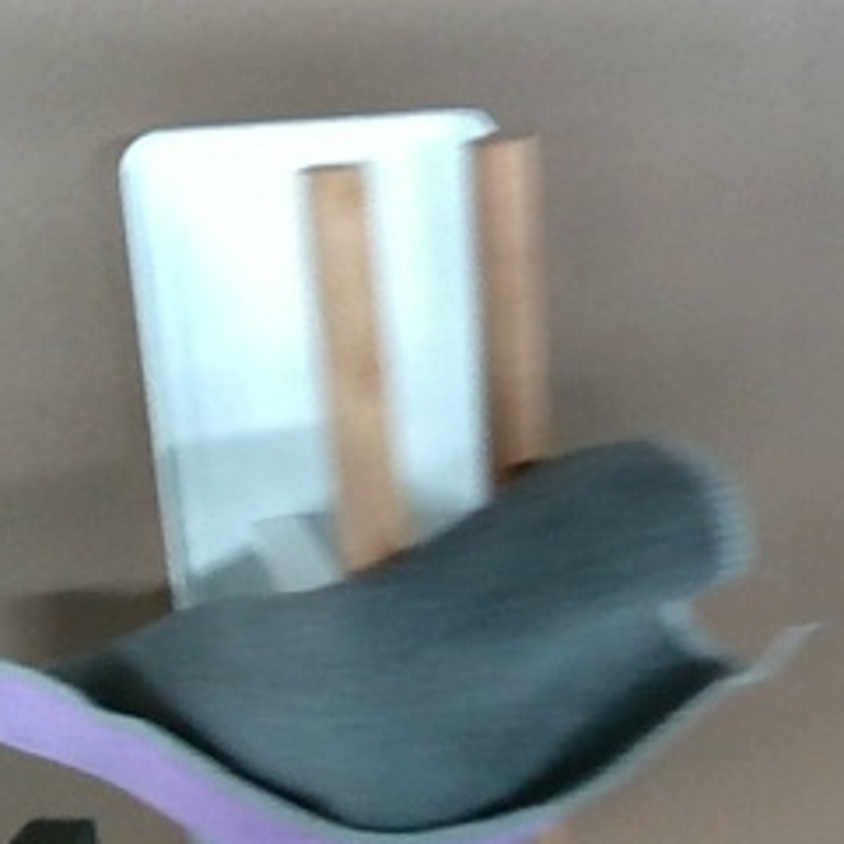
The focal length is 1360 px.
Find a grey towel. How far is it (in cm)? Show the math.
Position in the image: (474, 674)
Opposite edges: (225, 761), (748, 548)
Apparent size = √((748 - 225)² + (761 - 548)²) = 565 px
Real size ≈ 13.1 cm
Distance = focal length × real size / apparent size = 1360 × 13.1 / 565 = 31.5 cm
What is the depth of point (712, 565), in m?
0.319
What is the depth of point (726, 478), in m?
0.469
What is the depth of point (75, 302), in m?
0.378
